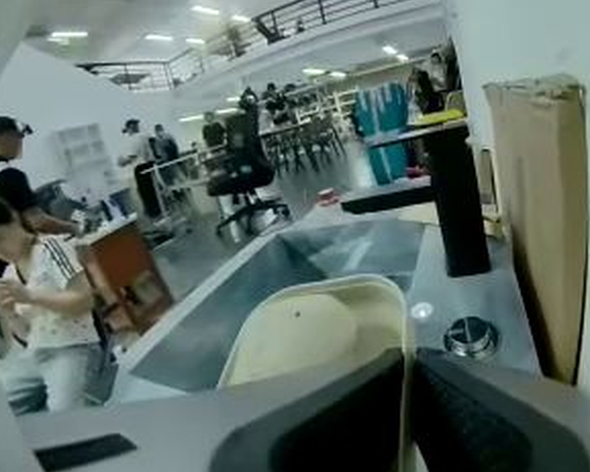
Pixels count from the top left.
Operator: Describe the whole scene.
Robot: In the foreground, dark gripper jaws are at the edge of a pale dish in a grey sink with a black tap. A tall piece of brown cardboard stands on the right. Behind the sink is a large bright room with people, tables, an office chair and a railed upper level.
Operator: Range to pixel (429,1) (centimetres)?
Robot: 445.8 cm
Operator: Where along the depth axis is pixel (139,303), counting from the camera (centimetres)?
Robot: 229.3 cm
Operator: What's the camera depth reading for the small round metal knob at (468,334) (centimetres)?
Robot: 24.0 cm
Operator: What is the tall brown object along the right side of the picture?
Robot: A cardboard box
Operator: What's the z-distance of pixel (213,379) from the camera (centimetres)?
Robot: 52.2 cm
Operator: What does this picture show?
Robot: A gripper's black jaws hold a cream-coloured dish over a grey sink in a large room with several people in the background.
